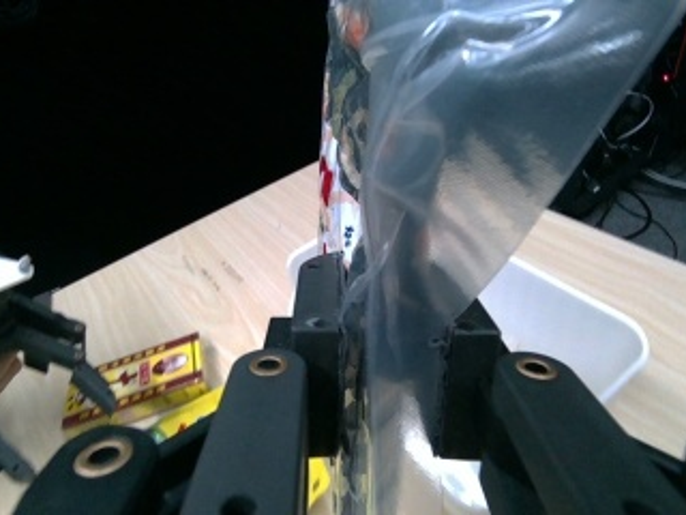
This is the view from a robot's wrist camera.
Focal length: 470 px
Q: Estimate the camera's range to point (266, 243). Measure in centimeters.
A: 56.8 cm.
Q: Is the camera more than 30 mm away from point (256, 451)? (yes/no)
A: Yes.
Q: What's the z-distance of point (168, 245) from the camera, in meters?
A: 0.604 m.
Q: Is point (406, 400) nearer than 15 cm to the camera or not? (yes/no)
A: Yes.
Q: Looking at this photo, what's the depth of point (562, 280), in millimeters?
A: 440 mm.
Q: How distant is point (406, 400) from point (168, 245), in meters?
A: 0.579 m.
